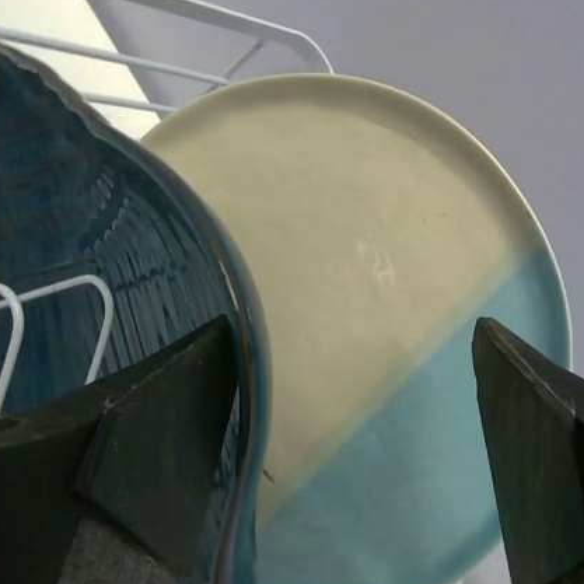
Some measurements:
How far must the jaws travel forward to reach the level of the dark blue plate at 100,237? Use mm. 25 millimetres
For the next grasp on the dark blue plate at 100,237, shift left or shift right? left
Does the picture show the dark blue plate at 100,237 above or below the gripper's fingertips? above
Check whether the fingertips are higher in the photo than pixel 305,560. yes
